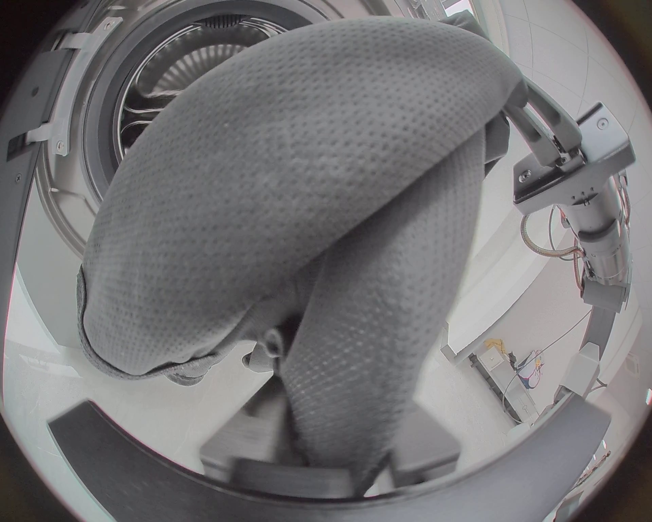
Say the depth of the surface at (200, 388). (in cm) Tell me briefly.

The range from the camera to the surface at (200, 388) is 29.0 centimetres.

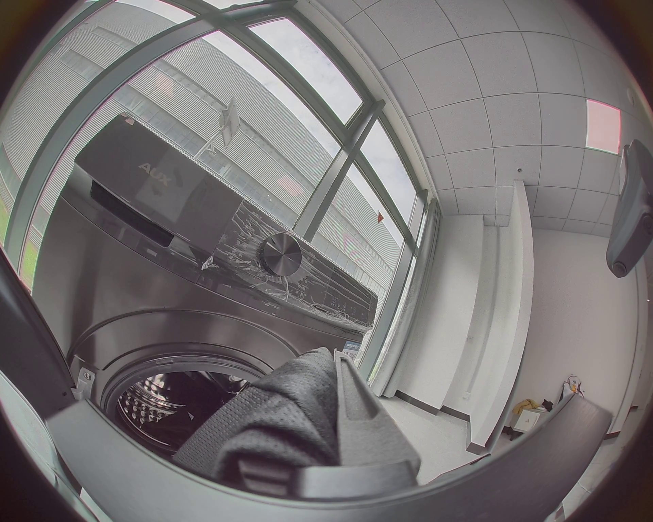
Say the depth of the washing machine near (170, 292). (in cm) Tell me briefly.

The range from the camera to the washing machine near (170, 292) is 15.7 centimetres.

